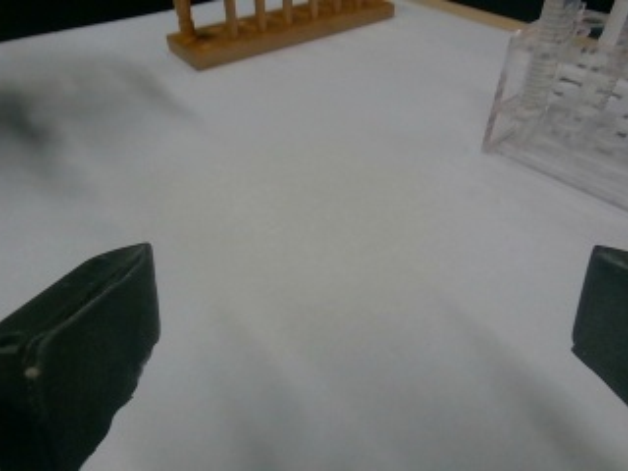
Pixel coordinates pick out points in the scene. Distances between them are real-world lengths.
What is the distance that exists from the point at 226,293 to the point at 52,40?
16.66 inches

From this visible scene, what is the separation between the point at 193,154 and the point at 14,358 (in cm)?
24.4

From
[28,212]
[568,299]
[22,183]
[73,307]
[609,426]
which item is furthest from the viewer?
[22,183]

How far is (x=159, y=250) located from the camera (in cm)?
21.7

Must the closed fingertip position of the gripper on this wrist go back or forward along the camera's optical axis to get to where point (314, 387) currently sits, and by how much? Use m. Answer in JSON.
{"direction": "forward", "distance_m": 0.048}

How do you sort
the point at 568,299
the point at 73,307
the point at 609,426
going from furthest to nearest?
1. the point at 568,299
2. the point at 609,426
3. the point at 73,307

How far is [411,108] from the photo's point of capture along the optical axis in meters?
0.322

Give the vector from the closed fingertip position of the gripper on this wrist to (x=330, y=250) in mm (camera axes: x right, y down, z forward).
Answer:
(-2, 1, 102)

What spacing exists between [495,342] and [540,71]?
0.150 metres

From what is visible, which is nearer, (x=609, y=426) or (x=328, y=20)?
(x=609, y=426)

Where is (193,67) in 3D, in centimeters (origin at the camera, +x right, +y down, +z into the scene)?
(-10.9, -15.1, 38.5)

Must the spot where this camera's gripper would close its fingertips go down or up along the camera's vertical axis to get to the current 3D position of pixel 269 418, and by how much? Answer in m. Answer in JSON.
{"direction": "down", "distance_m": 0.059}

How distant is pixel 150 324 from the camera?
0.268 ft

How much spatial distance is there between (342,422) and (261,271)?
0.266ft

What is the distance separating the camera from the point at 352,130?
30.0 cm

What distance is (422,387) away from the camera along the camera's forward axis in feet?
0.522

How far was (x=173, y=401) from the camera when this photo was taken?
0.517ft

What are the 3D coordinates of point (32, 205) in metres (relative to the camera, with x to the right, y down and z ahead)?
(-0.162, -0.017, 0.246)

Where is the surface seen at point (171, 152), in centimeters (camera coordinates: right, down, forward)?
(-9.5, -5.6, 28.6)

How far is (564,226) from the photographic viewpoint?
0.726ft

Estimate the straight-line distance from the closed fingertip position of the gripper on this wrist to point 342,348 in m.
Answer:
0.072

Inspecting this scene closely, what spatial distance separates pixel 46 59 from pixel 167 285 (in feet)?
1.140

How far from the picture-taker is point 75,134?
30.6cm

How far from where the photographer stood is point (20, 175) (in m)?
0.269

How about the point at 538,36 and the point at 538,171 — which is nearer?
the point at 538,36

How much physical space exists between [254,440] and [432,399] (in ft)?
0.215

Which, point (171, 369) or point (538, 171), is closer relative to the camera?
point (171, 369)
